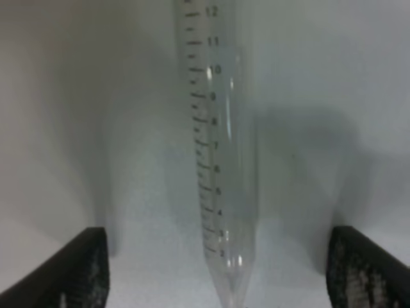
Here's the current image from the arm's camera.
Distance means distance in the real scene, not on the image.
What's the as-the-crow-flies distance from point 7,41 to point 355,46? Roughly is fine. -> 10 cm
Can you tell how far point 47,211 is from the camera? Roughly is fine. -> 13 cm
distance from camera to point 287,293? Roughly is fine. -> 14 cm
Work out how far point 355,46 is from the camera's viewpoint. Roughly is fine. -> 11 cm
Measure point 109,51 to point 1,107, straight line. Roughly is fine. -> 4 cm
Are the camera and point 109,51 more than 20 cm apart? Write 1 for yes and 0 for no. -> 0
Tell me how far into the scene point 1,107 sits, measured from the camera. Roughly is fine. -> 12 cm
